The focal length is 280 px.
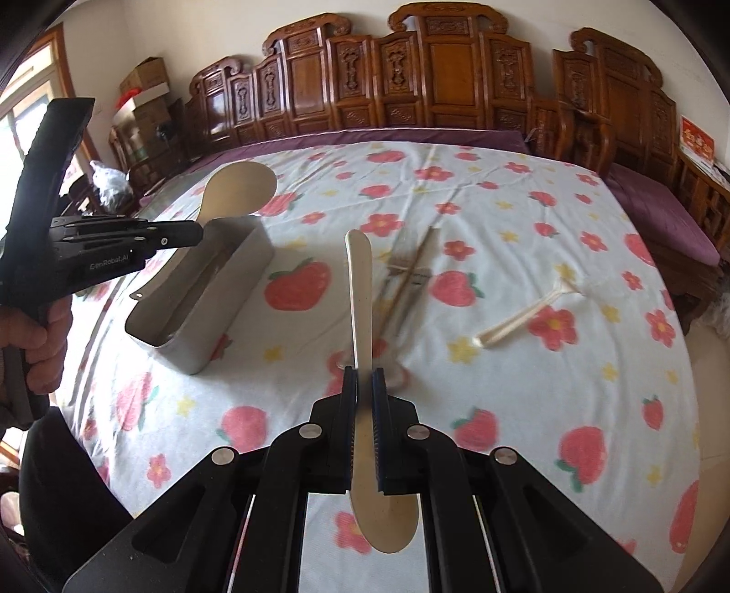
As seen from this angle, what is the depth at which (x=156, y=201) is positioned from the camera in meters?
0.733

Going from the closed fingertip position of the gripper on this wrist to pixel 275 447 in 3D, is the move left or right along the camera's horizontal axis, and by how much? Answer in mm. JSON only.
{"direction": "left", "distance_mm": 26}

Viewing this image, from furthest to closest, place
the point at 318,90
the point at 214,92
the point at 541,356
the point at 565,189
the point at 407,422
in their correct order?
the point at 214,92 > the point at 318,90 > the point at 565,189 > the point at 541,356 > the point at 407,422

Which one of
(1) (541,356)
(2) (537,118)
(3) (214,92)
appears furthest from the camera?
(3) (214,92)

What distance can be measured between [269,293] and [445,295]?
0.193m

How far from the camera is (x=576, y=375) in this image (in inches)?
7.39

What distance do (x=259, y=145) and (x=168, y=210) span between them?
898 millimetres

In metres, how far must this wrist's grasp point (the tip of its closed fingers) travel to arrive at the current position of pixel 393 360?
0.106

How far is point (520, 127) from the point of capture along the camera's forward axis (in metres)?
0.863

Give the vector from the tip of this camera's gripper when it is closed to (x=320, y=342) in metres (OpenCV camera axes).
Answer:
(-0.040, -0.005, 0.126)

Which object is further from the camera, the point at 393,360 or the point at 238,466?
the point at 393,360

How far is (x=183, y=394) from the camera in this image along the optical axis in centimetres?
23.8

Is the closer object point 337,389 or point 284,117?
point 337,389

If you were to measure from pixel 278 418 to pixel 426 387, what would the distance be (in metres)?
0.123

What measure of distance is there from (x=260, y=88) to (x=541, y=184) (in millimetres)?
1539

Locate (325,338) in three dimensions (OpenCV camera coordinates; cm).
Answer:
(-3.5, 2.8, 25.8)

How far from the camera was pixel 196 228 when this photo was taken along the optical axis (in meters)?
0.183

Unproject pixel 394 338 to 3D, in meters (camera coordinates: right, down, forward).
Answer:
(0.027, 0.027, 0.247)

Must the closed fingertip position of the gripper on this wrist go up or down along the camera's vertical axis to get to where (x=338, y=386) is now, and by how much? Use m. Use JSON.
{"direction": "down", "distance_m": 0.028}

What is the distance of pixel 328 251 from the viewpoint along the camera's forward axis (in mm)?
341

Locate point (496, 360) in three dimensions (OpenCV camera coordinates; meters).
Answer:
(0.112, 0.044, 0.215)

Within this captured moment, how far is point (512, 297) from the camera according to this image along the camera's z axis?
25.3 cm

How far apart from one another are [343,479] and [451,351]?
181mm

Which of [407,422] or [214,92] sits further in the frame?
[214,92]

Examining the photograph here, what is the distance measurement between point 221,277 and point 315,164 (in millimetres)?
410

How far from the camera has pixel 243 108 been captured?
1.241 m

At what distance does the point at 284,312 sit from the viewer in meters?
0.288
